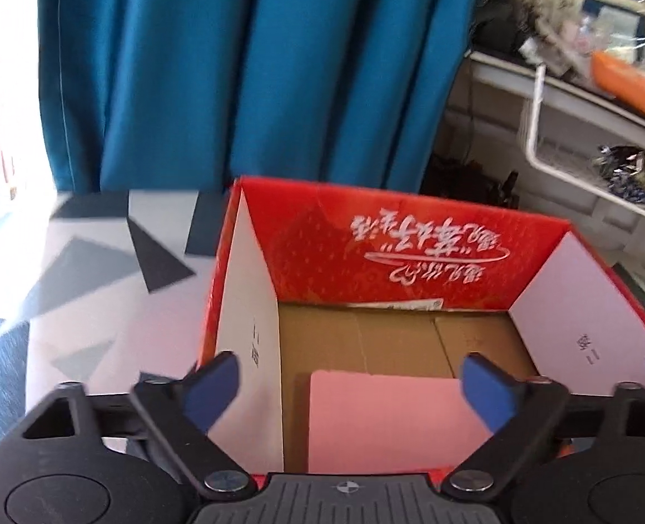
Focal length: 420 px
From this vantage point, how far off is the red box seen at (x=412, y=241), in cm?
34.0cm
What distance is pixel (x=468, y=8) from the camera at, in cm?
34.3cm
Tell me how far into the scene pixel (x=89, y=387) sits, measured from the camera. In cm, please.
27.6cm
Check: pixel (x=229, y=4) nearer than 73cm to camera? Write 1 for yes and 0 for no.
1
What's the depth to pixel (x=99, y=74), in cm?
38.6cm
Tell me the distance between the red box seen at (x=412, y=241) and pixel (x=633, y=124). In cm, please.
33.3cm
